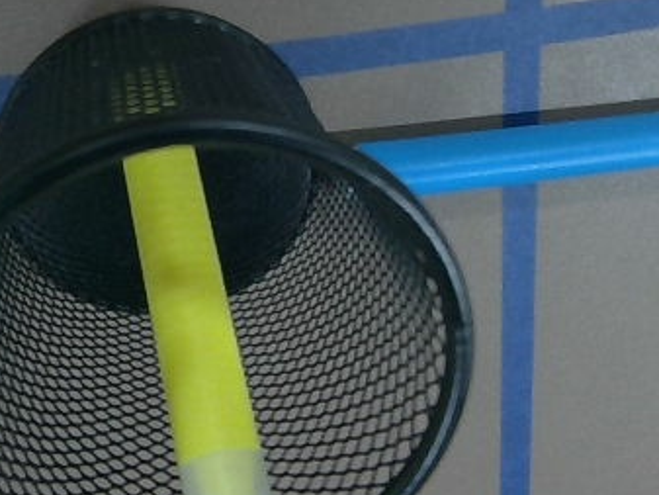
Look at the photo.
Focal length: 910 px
### From the camera, how far is the spot at 616,323? Round it.
0.28 m.

### depth of the spot at 28,204
Round it.
0.13 m.

### Tell me how far into the scene the spot at 157,18 sits, measured from the camera. Round it.
0.21 m.

### What's farther from the viewpoint: the spot at 556,30 or the spot at 120,71?
The spot at 556,30.

### What's the camera depth reading for the spot at 208,247? Round it.
0.17 m.

### Give me the depth of the spot at 640,38. Round it.
0.24 m.

